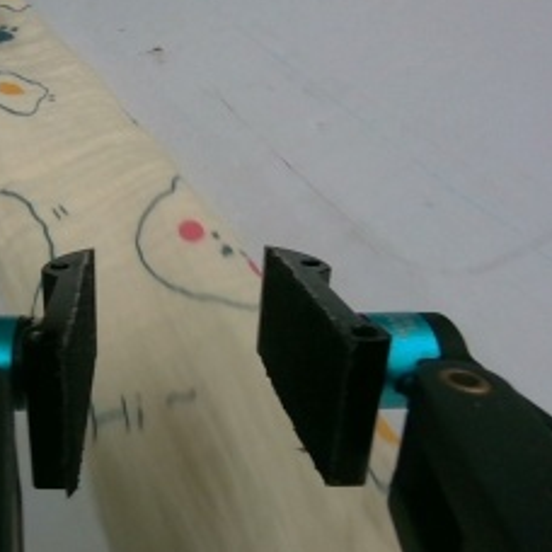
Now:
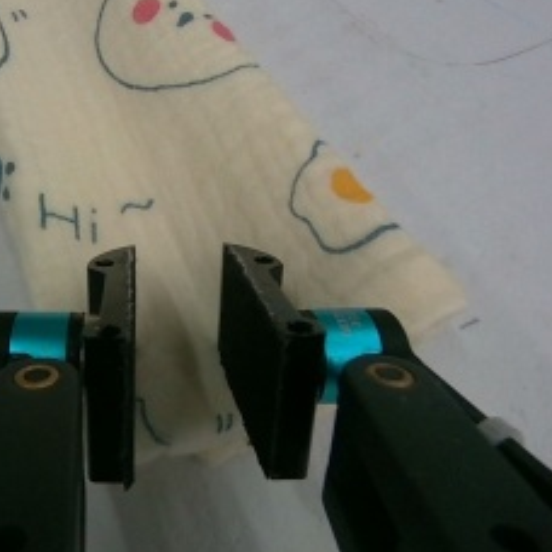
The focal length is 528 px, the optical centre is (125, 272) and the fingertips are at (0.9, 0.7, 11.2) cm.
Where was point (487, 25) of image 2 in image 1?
[475, 230]
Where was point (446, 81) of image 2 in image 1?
[444, 291]
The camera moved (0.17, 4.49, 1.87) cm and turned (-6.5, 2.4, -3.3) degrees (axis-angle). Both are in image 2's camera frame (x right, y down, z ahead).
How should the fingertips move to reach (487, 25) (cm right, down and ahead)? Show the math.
Same point in image 1: (475, 230)
Lens distortion: small
Without the rotation = (475, 230) rotated by (6.5, -2.4, 3.3) degrees = (452, 190)
Disparity in y = 190 - 25 = 165 px
Pixels from centre = 190 - 272 = -82 px
Depth = (focal length * move down - pixels from centre * move ahead) / disparity = (528 * 4.49 - (-82) * 1.87) / 165 = (2370.72 - (-153.34)) / 165 = 2524.06 / 165 = 15.3 cm
Right of the camera ≈ 10.6 cm
Down from the camera ≈ -7.3 cm
From the fingertips = (right, down, depth) - fingertips = (10.6, -7.3, 15.3) - (0.9, 0.7, 11.2) = (9.7, -8.0, 4.1) cm
Would the fingertips close on that exact spot? no
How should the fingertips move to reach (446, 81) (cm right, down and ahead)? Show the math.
Same point in image 1: (444, 291)
Lens distortion: small
Without the rotation = (444, 291) rotated by (6.5, -2.4, 3.3) degrees = (415, 249)
Disparity in y = 249 - 81 = 168 px
Pixels from centre = 249 - 272 = -23 px
Depth = (focal length * move down - pixels from centre * move ahead) / disparity = (528 * 4.49 - (-23) * 1.87) / 168 = (2370.72 - (-43.01)) / 168 = 2413.73 / 168 = 14.4 cm
Right of the camera ≈ 8.9 cm
Down from the camera ≈ -5.3 cm
From the fingertips = (right, down, depth) - fingertips = (8.9, -5.3, 14.4) - (0.9, 0.7, 11.2) = (8.0, -6.0, 3.2) cm
Would the fingertips close on that exact spot? no
